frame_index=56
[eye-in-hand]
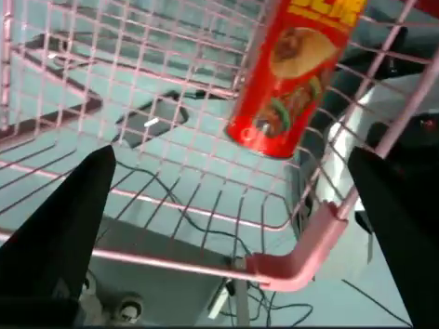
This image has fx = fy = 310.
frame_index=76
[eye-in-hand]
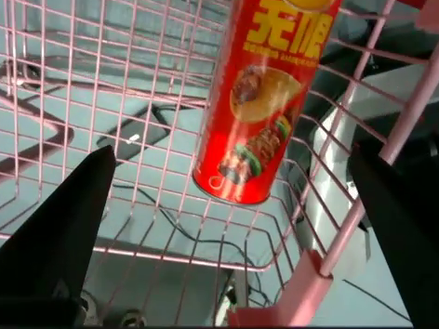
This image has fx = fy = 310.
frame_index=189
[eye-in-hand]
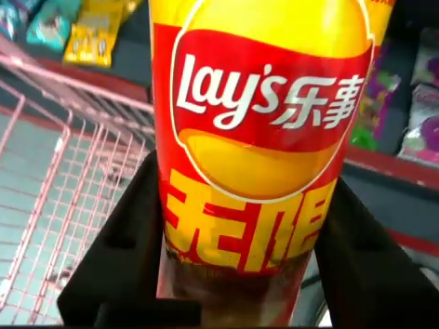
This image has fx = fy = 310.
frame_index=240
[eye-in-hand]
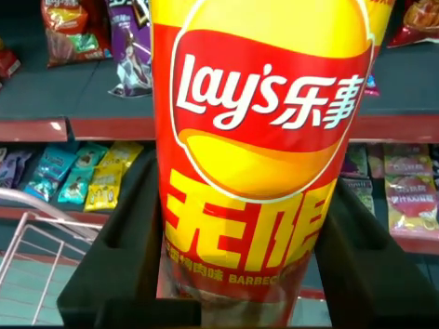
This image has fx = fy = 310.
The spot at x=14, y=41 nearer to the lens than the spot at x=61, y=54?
no
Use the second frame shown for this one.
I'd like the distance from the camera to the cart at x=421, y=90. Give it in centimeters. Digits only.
14.7
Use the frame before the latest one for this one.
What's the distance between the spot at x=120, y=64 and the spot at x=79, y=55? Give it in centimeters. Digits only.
9.1
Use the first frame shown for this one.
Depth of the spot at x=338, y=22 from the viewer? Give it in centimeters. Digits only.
21.4
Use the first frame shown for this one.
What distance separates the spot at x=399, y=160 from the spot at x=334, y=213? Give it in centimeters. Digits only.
66.3
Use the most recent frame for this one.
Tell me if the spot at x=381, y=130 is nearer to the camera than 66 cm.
yes
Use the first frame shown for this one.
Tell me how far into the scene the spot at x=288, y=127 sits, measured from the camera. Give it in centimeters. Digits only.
24.6
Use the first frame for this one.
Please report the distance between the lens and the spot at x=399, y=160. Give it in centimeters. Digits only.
77.7
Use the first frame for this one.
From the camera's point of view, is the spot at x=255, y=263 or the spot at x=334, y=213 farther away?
spot at x=255, y=263
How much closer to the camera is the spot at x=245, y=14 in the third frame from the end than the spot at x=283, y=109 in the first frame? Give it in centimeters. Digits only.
5.3
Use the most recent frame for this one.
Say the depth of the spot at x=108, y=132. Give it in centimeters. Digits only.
55.3
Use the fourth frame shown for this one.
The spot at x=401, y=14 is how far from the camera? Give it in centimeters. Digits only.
53.4
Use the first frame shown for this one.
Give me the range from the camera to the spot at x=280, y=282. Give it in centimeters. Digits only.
25.1
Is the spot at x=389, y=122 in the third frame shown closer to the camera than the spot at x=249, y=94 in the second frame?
no
